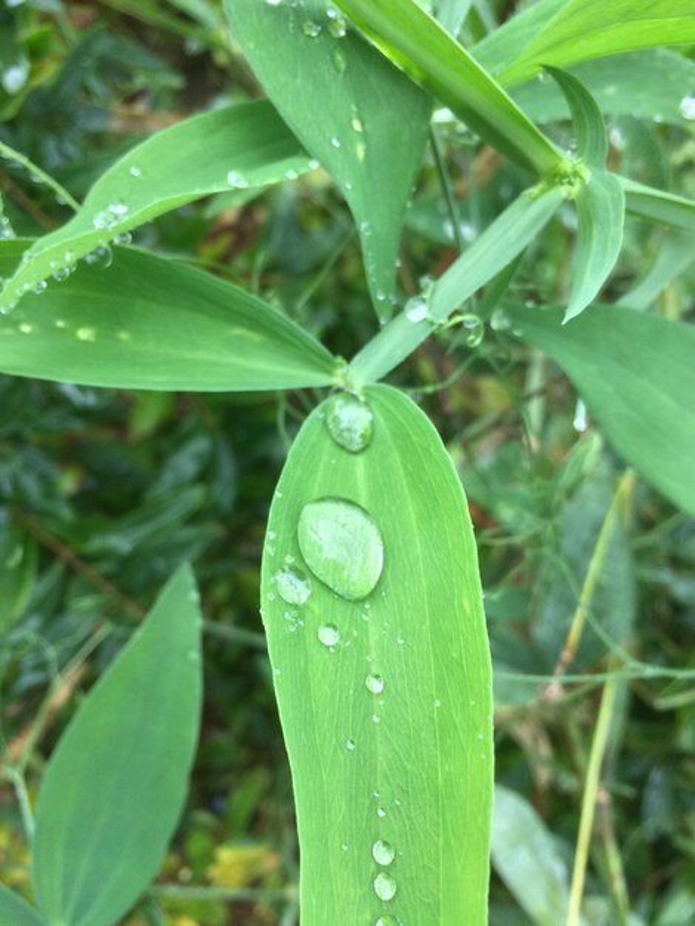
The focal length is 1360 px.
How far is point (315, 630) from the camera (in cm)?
11.4
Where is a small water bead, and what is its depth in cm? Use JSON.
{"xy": [342, 546], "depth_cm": 11.6}
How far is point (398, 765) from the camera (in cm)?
11.3
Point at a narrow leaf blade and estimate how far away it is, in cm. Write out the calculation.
Location: (596, 238)
Opposite edges: (574, 317), (608, 173)
Size in pixels = √((608 - 574)² + (317 - 173)²) = 148 px
True size ≈ 1.3 cm
Distance from the camera = focal length · true size / size in pixels = 1360 · 1.3 / 148 = 11.9 cm
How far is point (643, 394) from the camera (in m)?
0.14
